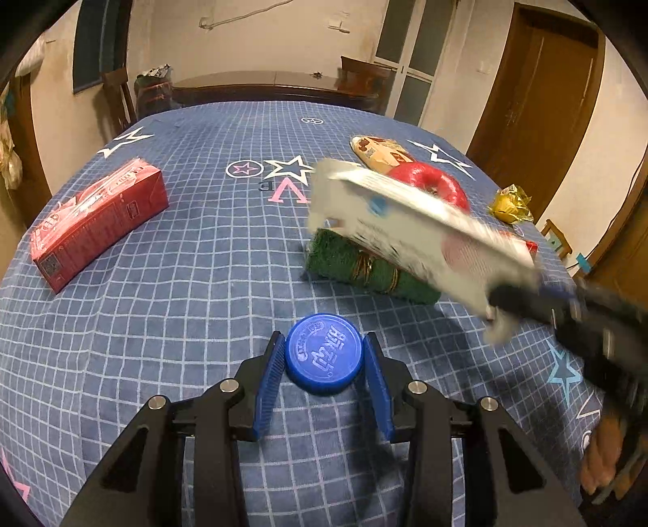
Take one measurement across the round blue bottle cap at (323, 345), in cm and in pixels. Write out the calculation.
Real span ≈ 4.0 cm
Opposite edges: (319, 395), (327, 313)
Span in pixels = √((327 - 319)² + (395 - 313)²) = 82 px
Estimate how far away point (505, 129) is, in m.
1.325
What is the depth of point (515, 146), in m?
1.280
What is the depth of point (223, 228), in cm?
17.2
